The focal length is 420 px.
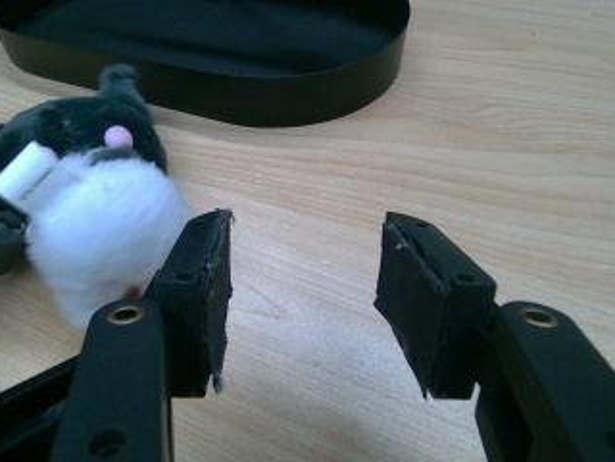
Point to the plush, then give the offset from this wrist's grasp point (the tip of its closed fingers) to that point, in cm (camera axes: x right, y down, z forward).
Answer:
(97,222), offset (-6.6, -0.9, 1.4)

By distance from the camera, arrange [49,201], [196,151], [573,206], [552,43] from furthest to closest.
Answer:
[552,43] → [196,151] → [573,206] → [49,201]

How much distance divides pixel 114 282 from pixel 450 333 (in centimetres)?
9.7

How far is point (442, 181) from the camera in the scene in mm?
198

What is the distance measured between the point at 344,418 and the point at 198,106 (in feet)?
0.57

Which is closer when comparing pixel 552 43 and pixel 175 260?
pixel 175 260

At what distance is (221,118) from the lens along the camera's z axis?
22.7cm

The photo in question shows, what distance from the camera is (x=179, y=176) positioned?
201mm

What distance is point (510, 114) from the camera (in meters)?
0.23

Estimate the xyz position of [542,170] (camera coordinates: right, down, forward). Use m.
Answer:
(0.109, -0.028, 0.203)

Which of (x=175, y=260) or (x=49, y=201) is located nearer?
(x=175, y=260)

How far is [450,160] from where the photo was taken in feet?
0.68

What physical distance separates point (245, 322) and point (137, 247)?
0.05 metres

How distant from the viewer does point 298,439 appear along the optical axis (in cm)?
12.6

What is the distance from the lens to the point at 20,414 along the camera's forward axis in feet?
0.19

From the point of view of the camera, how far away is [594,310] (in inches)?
6.16

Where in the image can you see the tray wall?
(202, 77)

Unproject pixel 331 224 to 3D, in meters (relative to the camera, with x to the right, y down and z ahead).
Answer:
(0.010, -0.003, 0.182)

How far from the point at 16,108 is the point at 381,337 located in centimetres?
24.9
